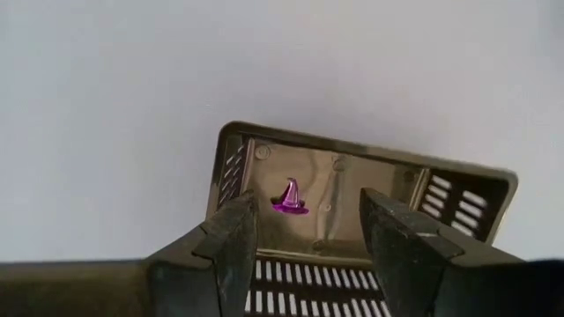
[request] is pixel x=525, y=247 behind the small shiny purple witch hat near x=289, y=198 depth-wise
[reply] yes
[request] Depth-wise, how much farther is pixel x=478, y=127 than pixel x=114, y=17? Roughly is fine. Say it as you would aloud.
[reply] forty millimetres
[request] Need to know if pixel x=77, y=101 is further from the camera than pixel x=432, y=169.
[reply] no
